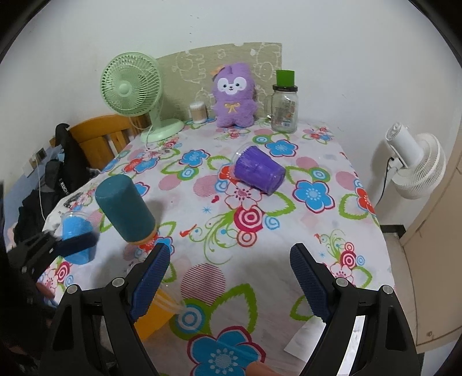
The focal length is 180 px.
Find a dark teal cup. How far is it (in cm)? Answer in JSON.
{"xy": [126, 210], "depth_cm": 20.7}
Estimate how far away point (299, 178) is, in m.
0.327
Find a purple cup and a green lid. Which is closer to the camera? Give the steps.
Purple cup: pixel (258, 170), depth ≈ 28.1 cm
Green lid: pixel (285, 78), depth ≈ 37.2 cm
Compare the depths: 28.1 < 37.2
Closer to the camera: purple cup
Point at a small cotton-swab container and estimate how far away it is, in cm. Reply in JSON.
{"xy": [198, 111], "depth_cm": 57.1}
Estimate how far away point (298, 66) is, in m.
0.436
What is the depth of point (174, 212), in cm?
29.7
